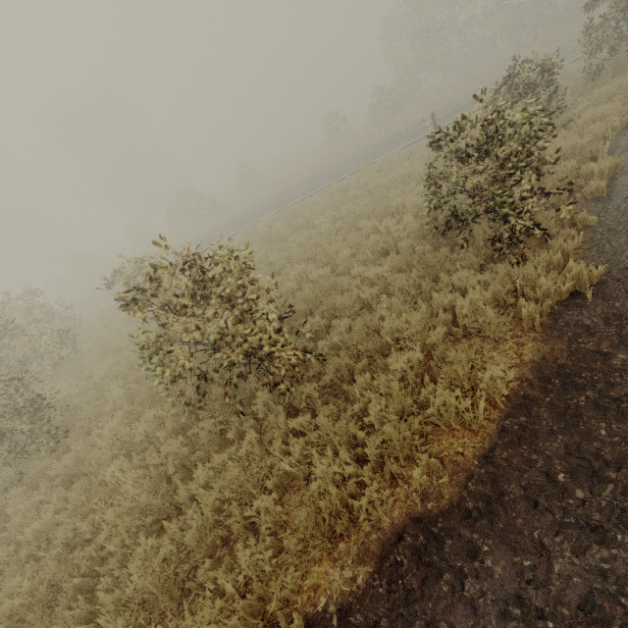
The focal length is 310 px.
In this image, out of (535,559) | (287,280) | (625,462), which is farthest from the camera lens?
(287,280)

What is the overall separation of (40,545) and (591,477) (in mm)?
7692

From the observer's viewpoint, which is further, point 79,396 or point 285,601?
point 79,396

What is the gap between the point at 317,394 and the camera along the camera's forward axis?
4715 mm

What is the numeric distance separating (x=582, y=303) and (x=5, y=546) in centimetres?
992

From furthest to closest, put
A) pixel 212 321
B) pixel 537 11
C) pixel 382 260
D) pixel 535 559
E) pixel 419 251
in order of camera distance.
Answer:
pixel 537 11 → pixel 382 260 → pixel 419 251 → pixel 212 321 → pixel 535 559

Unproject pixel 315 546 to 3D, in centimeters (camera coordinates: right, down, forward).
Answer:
(2, 239, 324)

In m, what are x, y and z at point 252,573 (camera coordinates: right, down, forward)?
(-0.63, 2.68, 3.24)

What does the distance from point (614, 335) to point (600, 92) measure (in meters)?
9.33

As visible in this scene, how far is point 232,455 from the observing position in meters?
4.79

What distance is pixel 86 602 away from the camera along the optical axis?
394 cm

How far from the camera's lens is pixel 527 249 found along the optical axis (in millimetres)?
5453

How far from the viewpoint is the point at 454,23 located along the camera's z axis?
2967 cm

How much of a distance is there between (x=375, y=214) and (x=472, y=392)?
677cm

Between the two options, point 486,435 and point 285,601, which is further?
point 486,435

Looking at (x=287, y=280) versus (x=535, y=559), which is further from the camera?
(x=287, y=280)

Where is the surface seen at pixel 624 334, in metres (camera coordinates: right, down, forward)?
(3.75, 0.24, 3.79)

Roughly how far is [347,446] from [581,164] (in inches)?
341

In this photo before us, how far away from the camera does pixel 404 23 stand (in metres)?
29.7

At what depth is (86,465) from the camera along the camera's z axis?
579 centimetres

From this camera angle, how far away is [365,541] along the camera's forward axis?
3.25m
